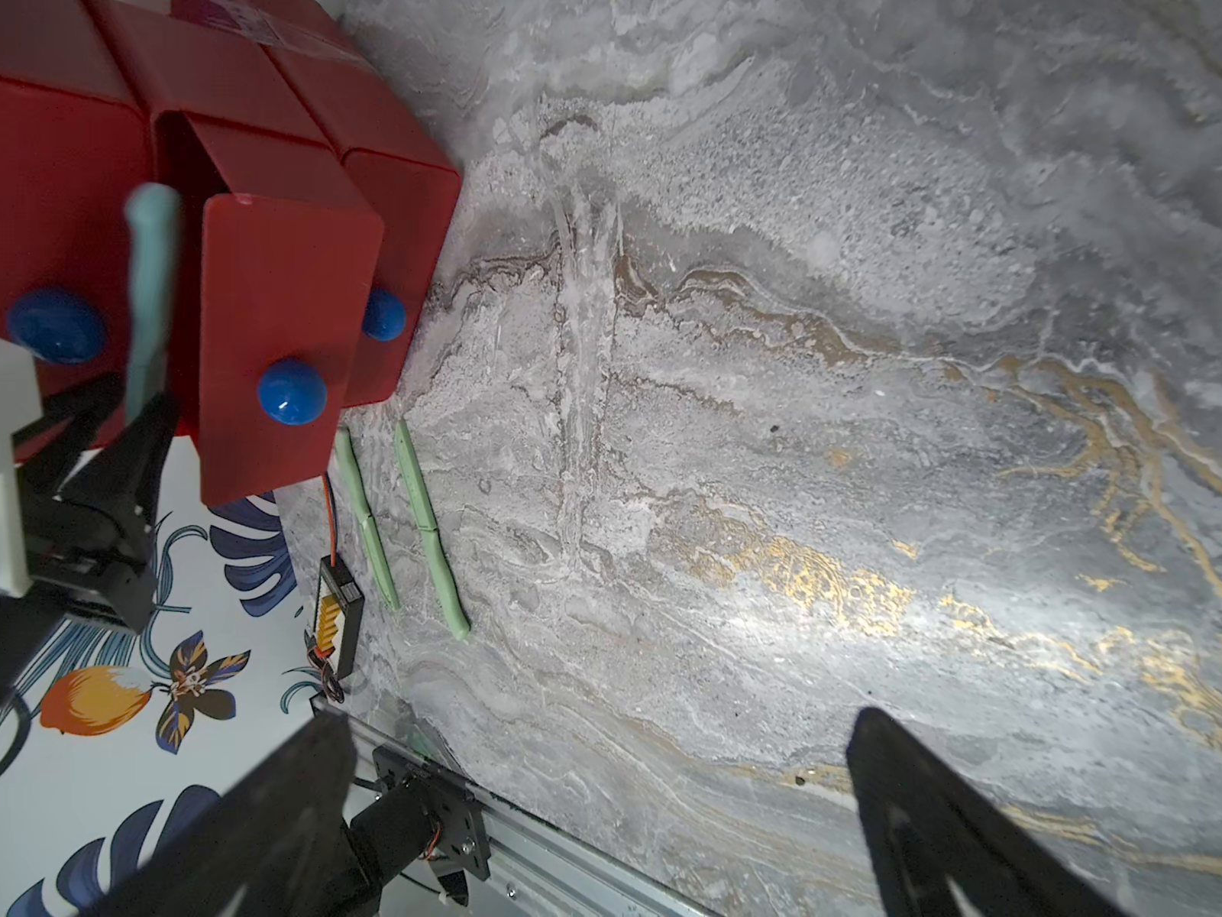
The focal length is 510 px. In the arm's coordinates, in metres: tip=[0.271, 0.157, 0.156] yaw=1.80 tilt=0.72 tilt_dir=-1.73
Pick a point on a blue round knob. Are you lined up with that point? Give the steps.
Blue round knob: at (53, 322)
Spot straight below the gripper: (840, 520)
Offset right in the picture ≈ -0.270 m
Offset up in the picture ≈ 0.071 m
Picture right, in the arm's axes = (cos(yaw), sin(yaw)) = (cos(1.80), sin(1.80)) = (-0.227, 0.974)
Picture up, in the arm's axes = (-sin(yaw), cos(yaw)) = (-0.974, -0.227)
Move = offset right × picture right + offset up × picture up = -0.270 × (-0.227, 0.974) + 0.071 × (-0.974, -0.227) = (-0.008, -0.279) m
Target = tip + move = (0.271, 0.157) + (-0.008, -0.279) = (0.263, -0.122) m
Distance to move = √((-0.008)² + (-0.279)²) = 0.279 m
Lined up (within 0.02 m)? 0.279 ≥ 0.02, so no
